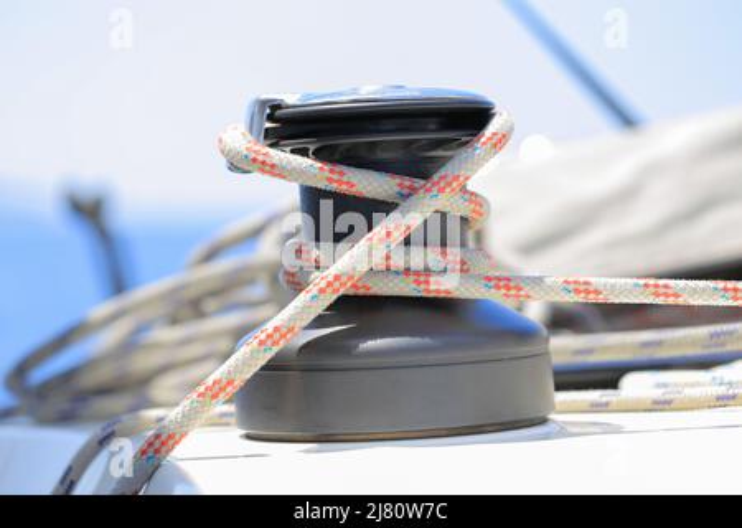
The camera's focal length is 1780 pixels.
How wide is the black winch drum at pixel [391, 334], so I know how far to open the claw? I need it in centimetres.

around 14.6 cm

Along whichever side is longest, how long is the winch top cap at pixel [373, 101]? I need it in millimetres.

around 106 mm

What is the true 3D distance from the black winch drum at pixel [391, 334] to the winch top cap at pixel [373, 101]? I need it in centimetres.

around 11.0 cm

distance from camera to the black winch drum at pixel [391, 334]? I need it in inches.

around 32.9 in

